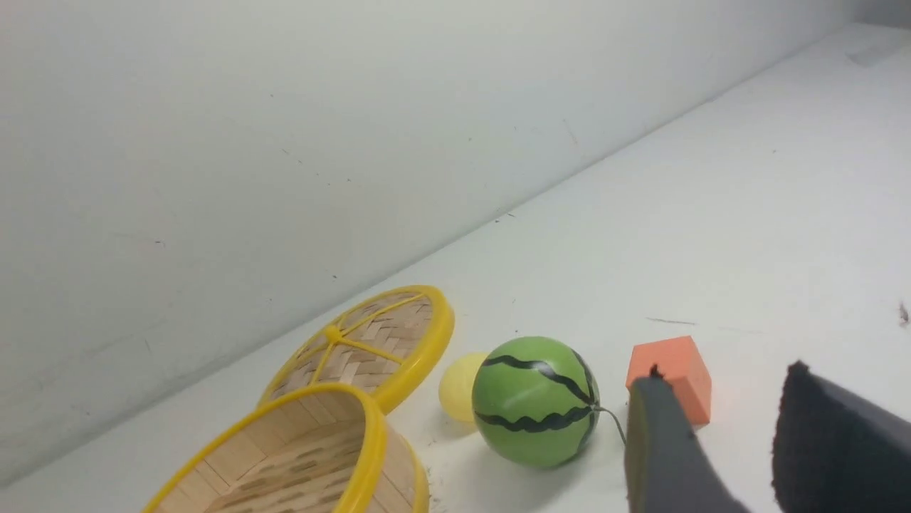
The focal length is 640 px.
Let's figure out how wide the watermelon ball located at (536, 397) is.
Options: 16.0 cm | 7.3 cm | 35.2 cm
7.3 cm
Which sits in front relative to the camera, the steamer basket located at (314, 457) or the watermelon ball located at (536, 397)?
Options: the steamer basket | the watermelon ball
the watermelon ball
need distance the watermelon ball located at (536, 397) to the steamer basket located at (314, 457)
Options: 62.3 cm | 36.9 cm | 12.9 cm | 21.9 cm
21.9 cm
